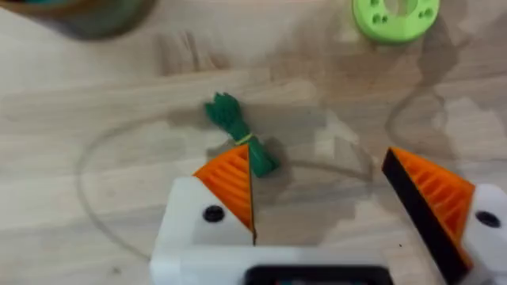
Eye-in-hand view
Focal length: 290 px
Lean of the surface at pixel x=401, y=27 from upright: 90°
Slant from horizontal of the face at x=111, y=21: 83°
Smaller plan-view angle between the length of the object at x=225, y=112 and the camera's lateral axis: 51°
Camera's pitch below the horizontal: 85°
